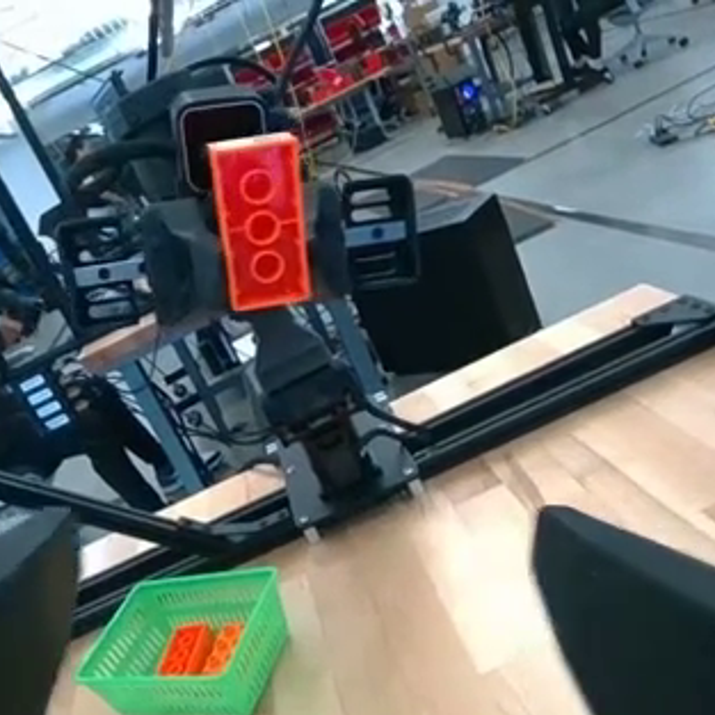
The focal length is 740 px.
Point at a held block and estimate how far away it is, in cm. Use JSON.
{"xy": [259, 218], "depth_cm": 30.0}
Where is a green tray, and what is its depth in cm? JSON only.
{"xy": [122, 670], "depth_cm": 59.4}
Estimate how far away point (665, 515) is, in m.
0.52
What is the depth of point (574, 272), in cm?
299.2
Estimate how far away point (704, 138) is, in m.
3.72
